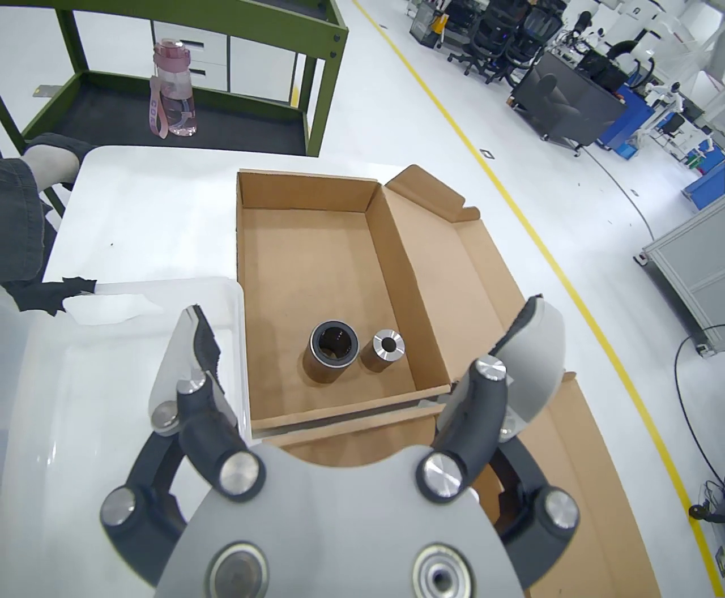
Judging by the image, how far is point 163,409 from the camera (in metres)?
0.081

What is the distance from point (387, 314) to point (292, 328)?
0.134m

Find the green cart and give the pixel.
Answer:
[317, 73]

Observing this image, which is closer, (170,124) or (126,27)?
(170,124)

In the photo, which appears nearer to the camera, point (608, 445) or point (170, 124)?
point (170, 124)

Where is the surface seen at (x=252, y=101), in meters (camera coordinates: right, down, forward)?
(-0.319, -0.583, 0.820)

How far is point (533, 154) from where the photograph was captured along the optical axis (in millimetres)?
2498

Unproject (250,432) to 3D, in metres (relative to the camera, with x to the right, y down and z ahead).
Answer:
(-0.077, 0.105, 0.196)

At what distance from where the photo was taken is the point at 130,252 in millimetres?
340

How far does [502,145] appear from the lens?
7.732ft

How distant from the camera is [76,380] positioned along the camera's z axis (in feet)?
0.847

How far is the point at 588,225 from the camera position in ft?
6.944

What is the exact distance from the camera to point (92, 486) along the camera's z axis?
22.3cm

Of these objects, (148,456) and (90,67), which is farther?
(90,67)

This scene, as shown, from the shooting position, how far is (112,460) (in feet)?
0.778

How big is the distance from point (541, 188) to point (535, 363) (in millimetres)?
2680

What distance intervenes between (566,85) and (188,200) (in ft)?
11.845

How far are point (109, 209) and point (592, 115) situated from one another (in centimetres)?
398.6
